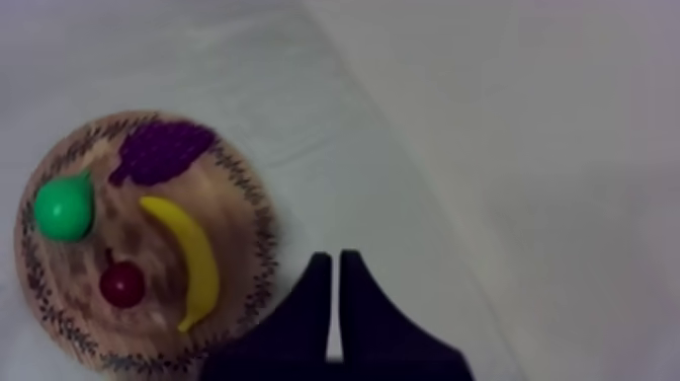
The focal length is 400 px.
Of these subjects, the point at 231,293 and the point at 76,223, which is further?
the point at 231,293

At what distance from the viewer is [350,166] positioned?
20.41 inches

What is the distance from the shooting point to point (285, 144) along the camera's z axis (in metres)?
0.488

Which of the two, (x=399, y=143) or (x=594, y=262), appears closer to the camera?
(x=594, y=262)

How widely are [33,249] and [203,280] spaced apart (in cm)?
19.7

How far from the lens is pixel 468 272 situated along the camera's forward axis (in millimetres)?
550

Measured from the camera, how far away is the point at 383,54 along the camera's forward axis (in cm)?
54.5

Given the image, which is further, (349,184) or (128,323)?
(349,184)

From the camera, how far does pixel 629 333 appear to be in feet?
1.327

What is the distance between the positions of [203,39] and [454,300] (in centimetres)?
50.2

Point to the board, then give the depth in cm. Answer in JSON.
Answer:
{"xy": [253, 233], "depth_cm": 42.5}

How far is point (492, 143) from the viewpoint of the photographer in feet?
1.572

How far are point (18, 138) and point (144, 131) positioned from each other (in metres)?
0.174

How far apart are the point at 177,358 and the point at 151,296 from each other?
0.229 ft

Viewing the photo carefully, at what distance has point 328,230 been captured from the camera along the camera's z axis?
0.476 meters

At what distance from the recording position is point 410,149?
0.573 metres

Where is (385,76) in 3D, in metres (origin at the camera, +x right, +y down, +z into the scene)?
(0.049, -0.168, 0.558)

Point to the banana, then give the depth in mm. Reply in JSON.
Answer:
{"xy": [193, 257], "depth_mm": 367}

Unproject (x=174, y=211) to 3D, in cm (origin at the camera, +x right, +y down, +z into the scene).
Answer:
(-17.9, 2.0, 37.1)
